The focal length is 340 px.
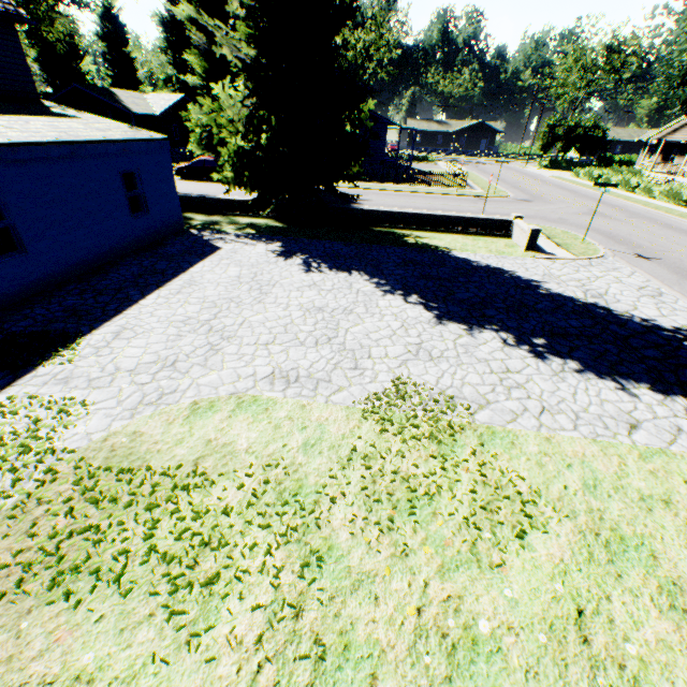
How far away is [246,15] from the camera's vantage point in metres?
12.2

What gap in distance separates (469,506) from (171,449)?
422 cm

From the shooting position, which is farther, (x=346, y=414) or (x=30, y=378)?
(x=30, y=378)

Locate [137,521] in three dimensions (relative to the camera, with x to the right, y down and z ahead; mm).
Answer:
(-2455, 2121, 4102)

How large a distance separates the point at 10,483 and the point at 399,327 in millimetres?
7274

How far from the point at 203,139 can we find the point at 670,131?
50322mm

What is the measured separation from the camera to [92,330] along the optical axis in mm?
7699

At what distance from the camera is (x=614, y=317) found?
30.8ft

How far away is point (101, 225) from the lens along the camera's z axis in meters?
10.9

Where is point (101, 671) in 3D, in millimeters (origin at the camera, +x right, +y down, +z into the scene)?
(-2100, 2845, 2980)

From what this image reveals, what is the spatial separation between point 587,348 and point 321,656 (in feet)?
26.6

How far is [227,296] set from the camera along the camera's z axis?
9.47 m

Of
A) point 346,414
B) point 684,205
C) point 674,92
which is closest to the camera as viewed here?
point 346,414

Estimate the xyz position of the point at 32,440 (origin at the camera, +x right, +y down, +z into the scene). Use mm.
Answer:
(-4541, 1420, 5020)

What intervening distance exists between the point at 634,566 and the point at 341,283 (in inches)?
342

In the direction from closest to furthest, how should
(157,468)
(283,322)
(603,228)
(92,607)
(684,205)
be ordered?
1. (92,607)
2. (157,468)
3. (283,322)
4. (603,228)
5. (684,205)

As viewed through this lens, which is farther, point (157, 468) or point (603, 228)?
point (603, 228)

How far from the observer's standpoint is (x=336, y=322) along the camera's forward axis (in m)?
8.50

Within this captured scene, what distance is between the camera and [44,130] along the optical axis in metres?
9.65

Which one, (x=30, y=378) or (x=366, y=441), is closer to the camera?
(x=366, y=441)

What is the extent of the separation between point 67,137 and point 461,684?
1396cm

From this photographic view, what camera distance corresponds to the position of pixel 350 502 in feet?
14.5

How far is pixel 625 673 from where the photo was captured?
3.12 m
